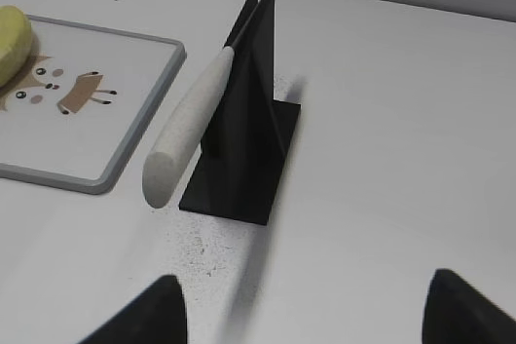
- TCP lateral offset to the black stand located at (244, 142) (centimeters; positive means right): -4.8
